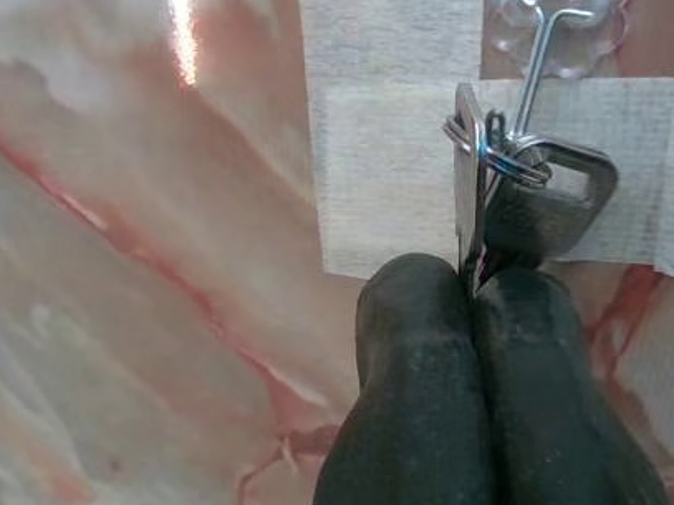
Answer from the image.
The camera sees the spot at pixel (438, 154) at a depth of 0.123 m.
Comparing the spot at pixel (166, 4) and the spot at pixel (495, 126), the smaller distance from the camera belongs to the spot at pixel (495, 126).
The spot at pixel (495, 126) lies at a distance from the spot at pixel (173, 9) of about 0.066 m.
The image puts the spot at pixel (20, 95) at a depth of 0.161 m.
